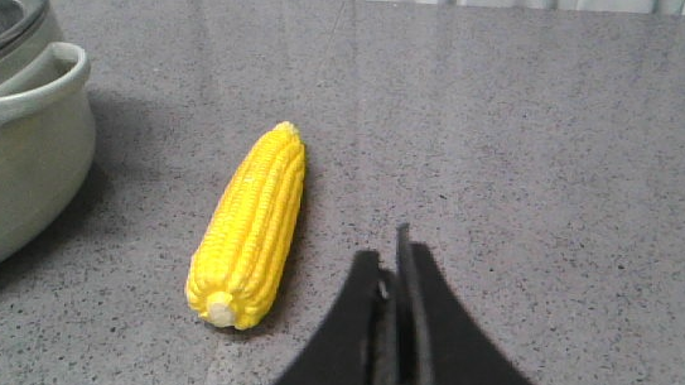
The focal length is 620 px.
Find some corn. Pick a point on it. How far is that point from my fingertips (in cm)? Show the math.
Where the fingertips would meet: at (398, 296), depth ≈ 11.7 cm
Corn: at (239, 260), depth ≈ 33.5 cm
Forward = object depth - fingertip depth = 33.5 - 11.7 = 21.8 cm
Right of the fingertips ≈ -8.0 cm
Down from the fingertips ≈ 4.1 cm
Distance = sqrt(forward^2 + right^2 + down^2) = sqrt(21.8^2 + (-8.0)^2 + 4.1^2) = 23.6 cm
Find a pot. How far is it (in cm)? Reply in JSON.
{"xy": [37, 114], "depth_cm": 35.6}
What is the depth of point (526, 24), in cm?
70.3
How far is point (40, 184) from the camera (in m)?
0.37
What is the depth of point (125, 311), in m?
0.36
